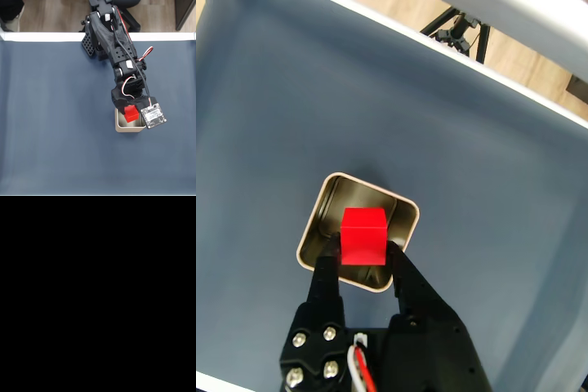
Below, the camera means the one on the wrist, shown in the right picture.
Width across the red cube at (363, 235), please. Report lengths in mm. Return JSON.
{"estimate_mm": 32}
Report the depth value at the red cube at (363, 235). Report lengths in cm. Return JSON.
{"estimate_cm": 13.9}
